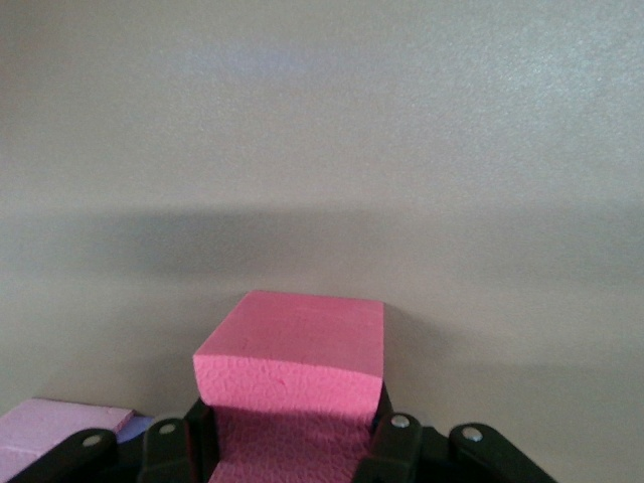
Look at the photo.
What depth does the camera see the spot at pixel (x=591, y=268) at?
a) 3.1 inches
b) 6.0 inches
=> b)
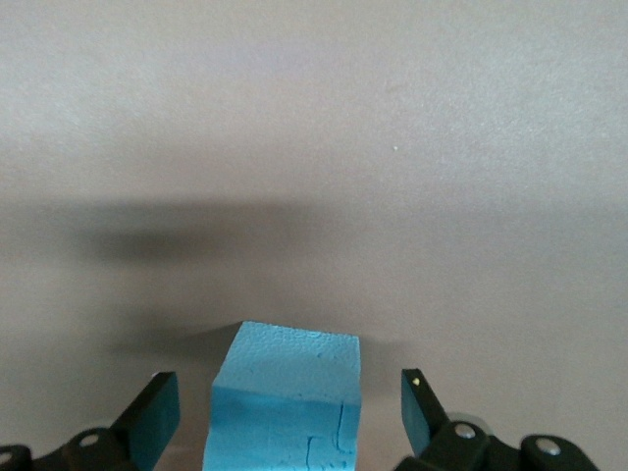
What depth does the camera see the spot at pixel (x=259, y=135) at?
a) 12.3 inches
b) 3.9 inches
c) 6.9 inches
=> c)
